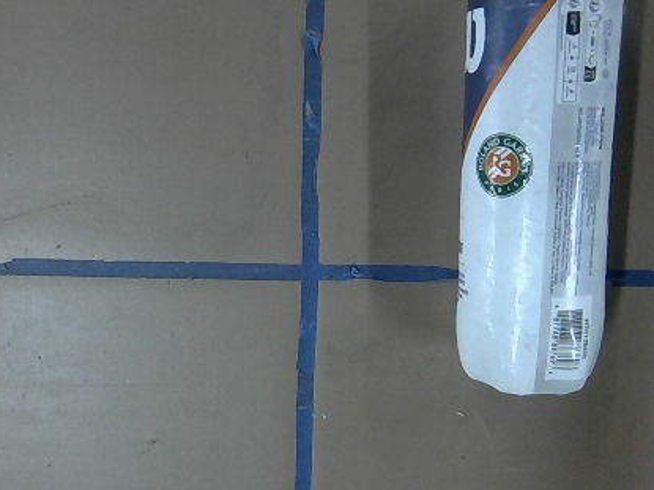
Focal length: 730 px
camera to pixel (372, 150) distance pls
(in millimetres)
Approximately 415 millimetres
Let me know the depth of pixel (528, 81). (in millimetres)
Approximately 344 millimetres
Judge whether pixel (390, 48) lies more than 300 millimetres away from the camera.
Yes
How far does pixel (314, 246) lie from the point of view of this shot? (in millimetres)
Approximately 424 millimetres
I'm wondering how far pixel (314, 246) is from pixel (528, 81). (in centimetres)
Approximately 15.0 centimetres
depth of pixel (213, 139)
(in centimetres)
Approximately 41.0 centimetres
